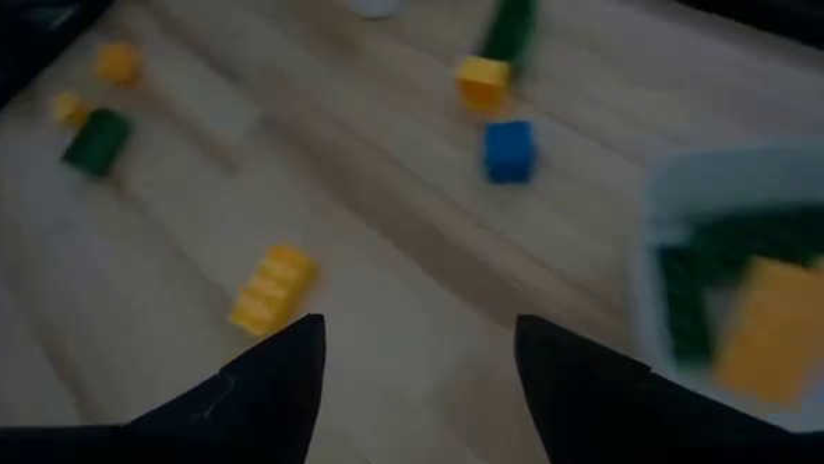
1. A tray lid slides in from the camera's right side. Which is hidden first: the yellow brick at (770, 358) or the small yellow block at (483, 74)?
the yellow brick
2. To set a cup down as far from the yellow brick at (770, 358) as possible, which side of the image should it go on, right or left?
left
3. In top-left-origin pixel coordinates, is the y of the small yellow block at (483, 74) minus the y of the yellow brick at (770, 358) positive or negative?
negative
4. Compared with the yellow brick at (770, 358), does the small yellow block at (483, 74) need the focus ring turned more toward infinity?
yes
